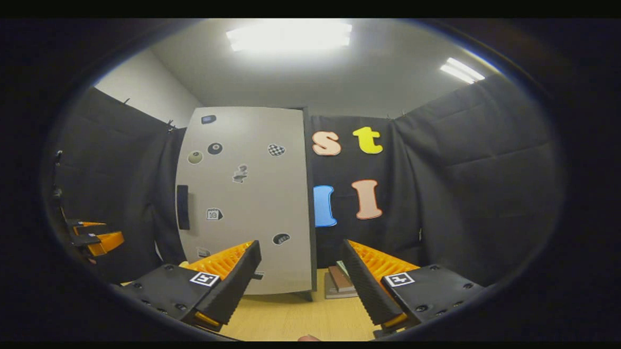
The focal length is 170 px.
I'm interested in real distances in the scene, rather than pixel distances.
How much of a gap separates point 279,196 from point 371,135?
3.240 feet

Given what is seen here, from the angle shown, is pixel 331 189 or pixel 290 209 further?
pixel 331 189

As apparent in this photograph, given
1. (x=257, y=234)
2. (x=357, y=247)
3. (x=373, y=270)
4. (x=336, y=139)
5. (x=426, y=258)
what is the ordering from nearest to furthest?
(x=373, y=270) → (x=357, y=247) → (x=257, y=234) → (x=426, y=258) → (x=336, y=139)

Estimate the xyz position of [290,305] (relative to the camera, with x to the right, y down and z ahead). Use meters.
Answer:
(-0.058, 0.502, 0.429)

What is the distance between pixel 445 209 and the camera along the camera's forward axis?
72.7cm

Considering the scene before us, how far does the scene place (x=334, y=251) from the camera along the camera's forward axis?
935 millimetres

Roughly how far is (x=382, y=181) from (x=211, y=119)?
101.9 cm

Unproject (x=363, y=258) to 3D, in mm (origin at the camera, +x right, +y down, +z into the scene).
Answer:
(41, 68, 110)

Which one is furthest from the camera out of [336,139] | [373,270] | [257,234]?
[336,139]

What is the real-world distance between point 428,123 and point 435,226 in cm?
69.9

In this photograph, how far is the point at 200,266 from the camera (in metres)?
0.08

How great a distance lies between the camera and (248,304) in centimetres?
41.4

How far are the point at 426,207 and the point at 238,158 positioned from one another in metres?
1.02

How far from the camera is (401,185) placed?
3.432ft

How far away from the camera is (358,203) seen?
1022 mm

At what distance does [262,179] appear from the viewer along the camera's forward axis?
42.1 cm

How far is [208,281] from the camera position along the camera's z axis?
2.52 inches

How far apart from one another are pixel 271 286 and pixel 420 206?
974mm

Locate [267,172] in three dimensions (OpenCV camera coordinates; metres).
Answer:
(-0.107, -0.007, 0.430)

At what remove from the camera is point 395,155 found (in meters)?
1.11

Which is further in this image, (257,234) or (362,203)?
(362,203)

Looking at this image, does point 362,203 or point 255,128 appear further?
point 362,203

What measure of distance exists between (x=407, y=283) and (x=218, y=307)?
0.10m
